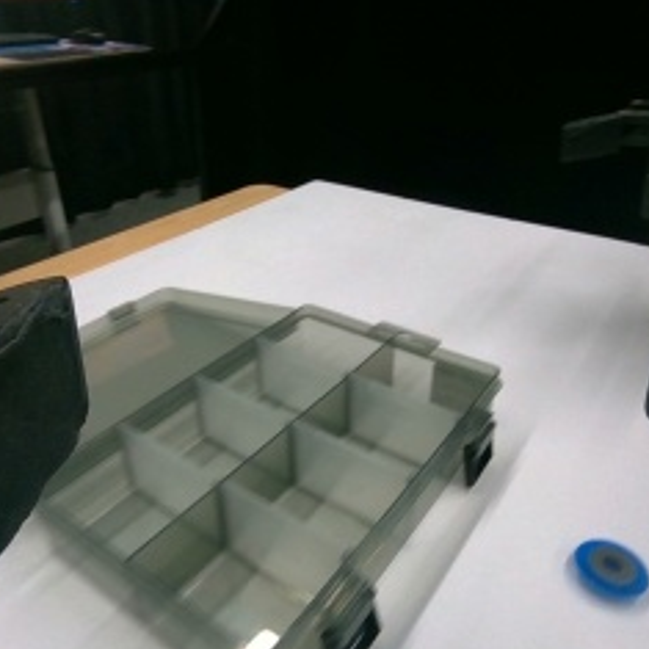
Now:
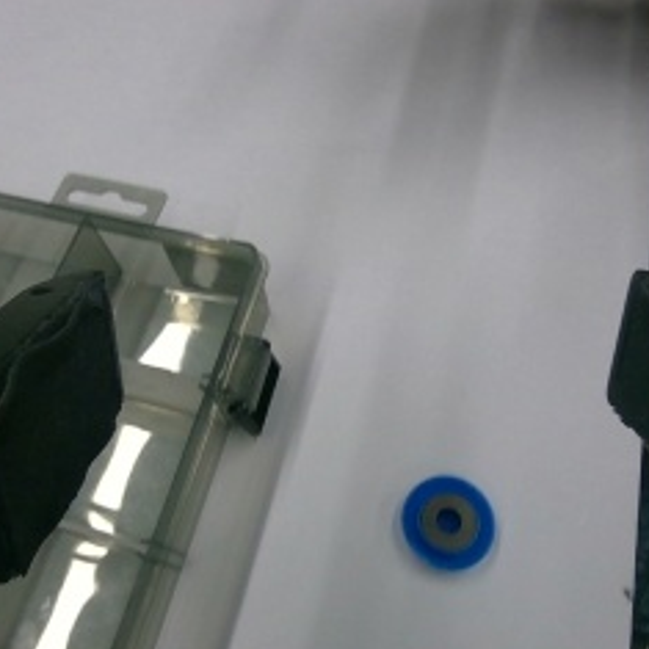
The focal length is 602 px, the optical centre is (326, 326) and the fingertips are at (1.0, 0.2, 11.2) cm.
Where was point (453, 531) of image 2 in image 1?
[616, 571]
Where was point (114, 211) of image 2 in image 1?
[408, 340]
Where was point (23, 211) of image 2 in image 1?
[352, 330]
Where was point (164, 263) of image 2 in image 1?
[427, 378]
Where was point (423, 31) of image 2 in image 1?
[604, 323]
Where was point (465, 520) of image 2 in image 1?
[625, 566]
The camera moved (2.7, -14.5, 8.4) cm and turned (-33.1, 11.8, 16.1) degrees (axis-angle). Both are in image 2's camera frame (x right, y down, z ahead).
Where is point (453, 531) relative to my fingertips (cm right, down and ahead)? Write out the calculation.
Match in image 1: (616, 571)
Lens distortion: small
Without the rotation = (616, 571) rotated by (33.1, -11.8, -16.1) degrees = (472, 144)
Parallax in y = 144 - 531 = -387 px
Pixels from centre = 144 - 326 = -182 px
Depth = (focal length * move down - pixels from centre * move ahead) / parallax = (602 * (-14.5) - (-182) * 8.4) / (-387) = (-8729 - (-1528.8)) / (-387) = -7200.2 / (-387) = 18.6 cm
Right of the camera = (x - centre x) * depth / focal length = (453 - 326) * 18.6 / 602 = 3.9 cm
Down from the camera = (y - centre y) * depth / focal length = (531 - 326) * 18.6 / 602 = 6.3 cm
Offset = (right, down, depth) - fingertips = (3.9, 6.3, 18.6) - (1.0, 0.2, 11.2) = (2.9, 6.1, 7.4) cm
If I closed now, would that point be between the fingertips? no
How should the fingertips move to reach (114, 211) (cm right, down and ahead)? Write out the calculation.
Match in image 1: (408, 340)
Lens distortion: small
Without the rotation = (408, 340) rotated by (33.1, -11.8, -16.1) degrees = (229, -52)
Parallax in y = -52 - 211 = -263 px
Pixels from centre = -52 - 326 = -378 px
Depth = (focal length * move down - pixels from centre * move ahead) / parallax = (602 * (-14.5) - (-378) * 8.4) / (-263) = (-8729 - (-3175.2)) / (-263) = -5553.8 / (-263) = 21.1 cm
Right of the camera = (x - centre x) * depth / focal length = (114 - 326) * 21.1 / 602 = -7.4 cm
Down from the camera = (y - centre y) * depth / focal length = (211 - 326) * 21.1 / 602 = -4.0 cm
Offset = (right, down, depth) - fingertips = (-7.4, -4.0, 21.1) - (1.0, 0.2, 11.2) = (-8.4, -4.2, 9.9) cm
If I closed now, would that point be between the fingertips? no
